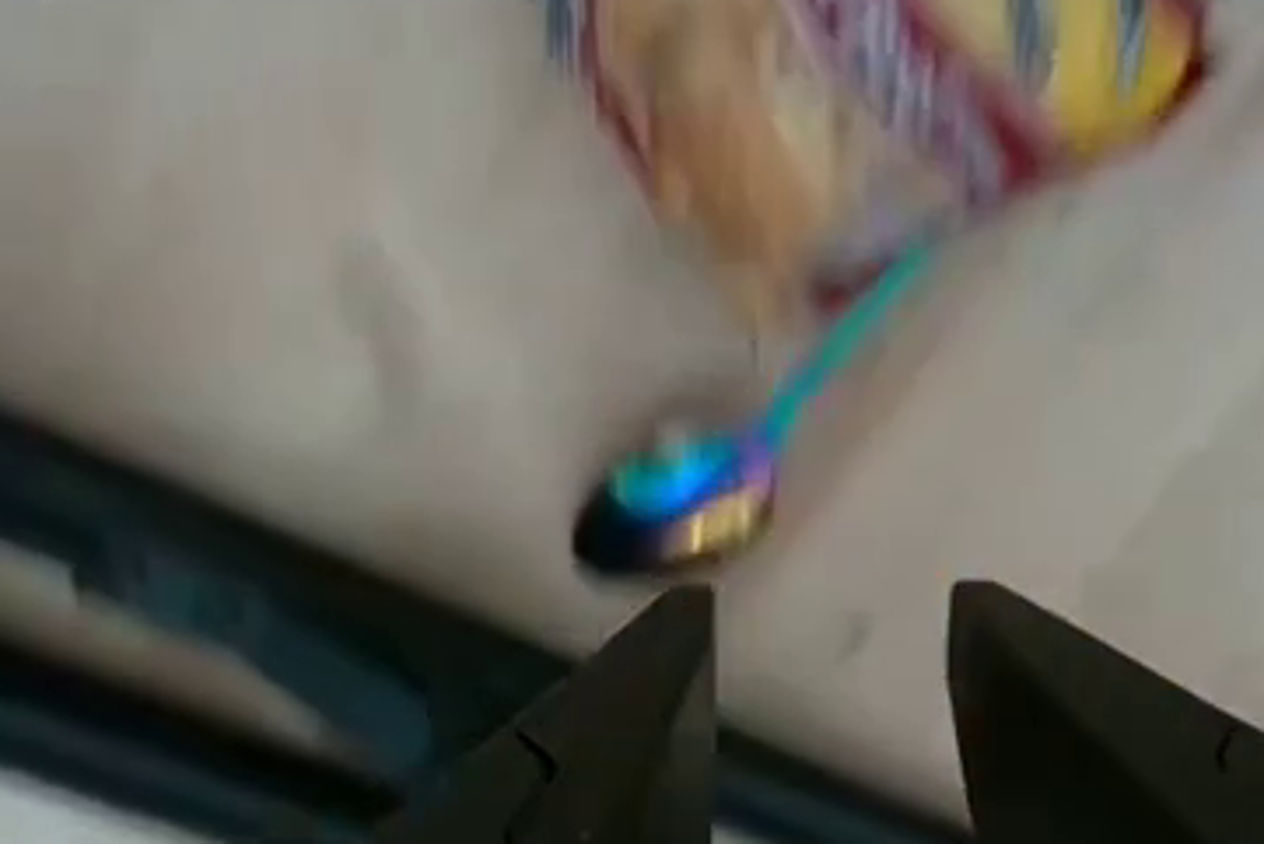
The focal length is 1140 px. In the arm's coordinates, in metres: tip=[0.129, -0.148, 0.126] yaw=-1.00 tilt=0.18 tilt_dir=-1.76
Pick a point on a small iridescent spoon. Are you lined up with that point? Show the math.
Small iridescent spoon: at (681, 488)
Spot straight below the gripper: (697, 252)
Offset right in the picture ~ -0.002 m
Offset up in the picture ~ -0.062 m
Picture right, in the arm's axes = (cos(yaw), sin(yaw)) = (cos(-1.00), sin(-1.00)) = (0.540, -0.841)
Picture up, in the arm's axes = (-sin(yaw), cos(yaw)) = (0.841, 0.540)
Move = offset right * picture right + offset up * picture up = -0.002 * (0.540, -0.841) + (-0.062) * (0.841, 0.540) = (-0.053, -0.032) m
Goal = tip + move = (0.129, -0.148) + (-0.053, -0.032) = (0.076, -0.180) m
Distance to move = sqrt((-0.053)**2 + (-0.032)**2) = 0.062 m
Lined up (within 0.02 m)? 0.062 >= 0.02, so no
